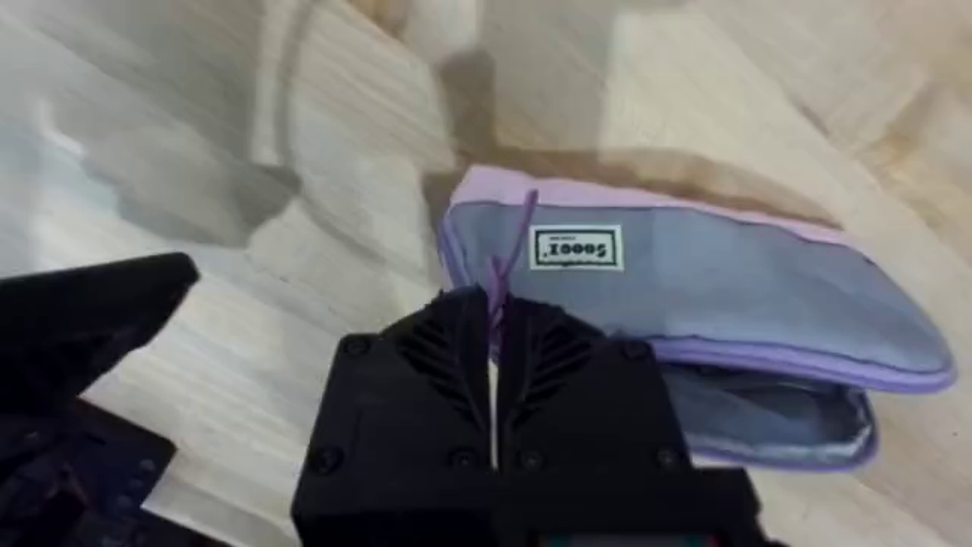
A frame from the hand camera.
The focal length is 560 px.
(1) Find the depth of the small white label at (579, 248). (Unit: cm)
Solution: 22.8 centimetres
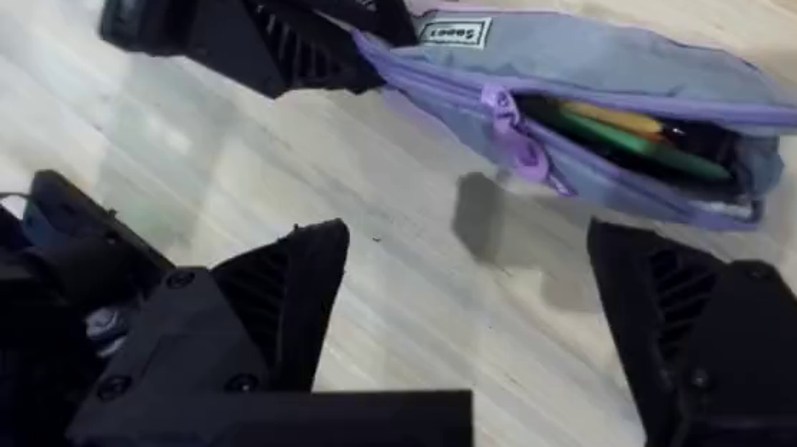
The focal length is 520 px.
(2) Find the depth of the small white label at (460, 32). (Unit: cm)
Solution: 26.4 centimetres
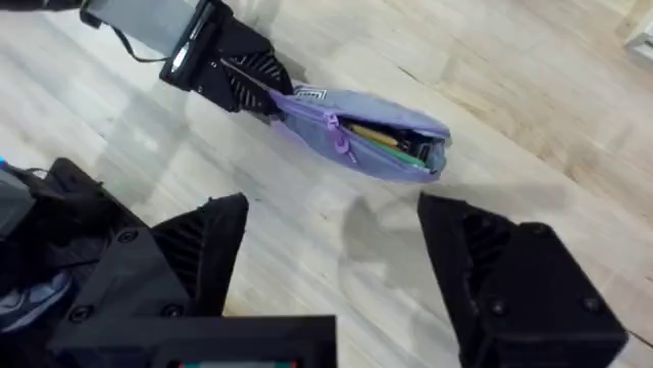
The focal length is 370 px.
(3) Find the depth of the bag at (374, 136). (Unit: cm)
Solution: 39.7 centimetres
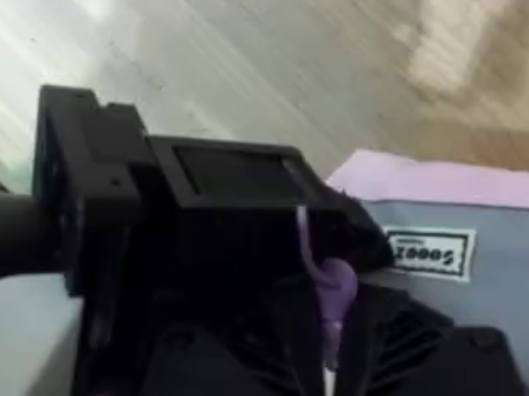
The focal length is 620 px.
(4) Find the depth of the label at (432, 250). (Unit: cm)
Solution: 23.0 centimetres
